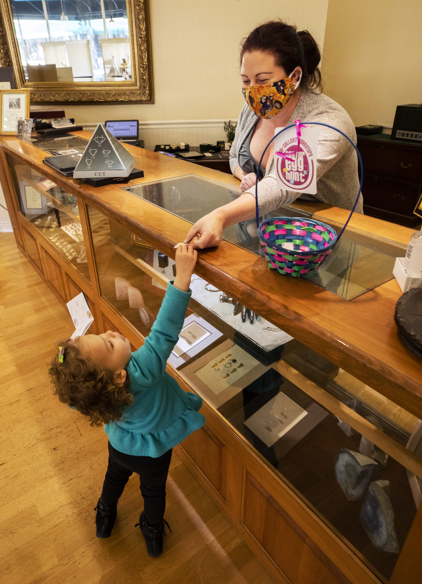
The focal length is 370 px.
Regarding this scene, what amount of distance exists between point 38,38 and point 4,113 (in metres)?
0.94

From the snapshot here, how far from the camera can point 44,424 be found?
1.90m

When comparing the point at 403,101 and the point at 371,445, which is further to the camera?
the point at 403,101

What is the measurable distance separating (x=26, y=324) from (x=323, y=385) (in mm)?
2251

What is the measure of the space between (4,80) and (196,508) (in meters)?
3.44

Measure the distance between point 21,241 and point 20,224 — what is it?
25 centimetres

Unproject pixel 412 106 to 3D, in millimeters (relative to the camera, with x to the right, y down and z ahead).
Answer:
(1930, -1783, 3594)

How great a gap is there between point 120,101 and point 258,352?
10.8 ft

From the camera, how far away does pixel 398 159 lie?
12.4 feet

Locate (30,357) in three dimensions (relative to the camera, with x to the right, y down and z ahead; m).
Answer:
(-1.12, 0.40, 2.33)

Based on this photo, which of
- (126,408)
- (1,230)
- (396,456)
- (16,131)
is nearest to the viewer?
(396,456)

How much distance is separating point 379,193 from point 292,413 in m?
3.60

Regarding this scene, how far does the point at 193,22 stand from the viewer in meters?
3.37

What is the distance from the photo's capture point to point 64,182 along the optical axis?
5.51ft

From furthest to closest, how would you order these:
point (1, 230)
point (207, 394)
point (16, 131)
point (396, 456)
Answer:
point (1, 230), point (16, 131), point (207, 394), point (396, 456)

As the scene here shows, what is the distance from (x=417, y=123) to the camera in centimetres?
358

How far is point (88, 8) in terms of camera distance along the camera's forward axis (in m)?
3.20

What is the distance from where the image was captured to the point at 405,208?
3.93m

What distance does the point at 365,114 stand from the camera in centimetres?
447

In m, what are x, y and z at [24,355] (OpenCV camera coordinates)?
(-1.16, 0.39, 2.34)

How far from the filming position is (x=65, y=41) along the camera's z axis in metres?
3.31

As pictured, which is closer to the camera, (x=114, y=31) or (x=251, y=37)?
(x=251, y=37)
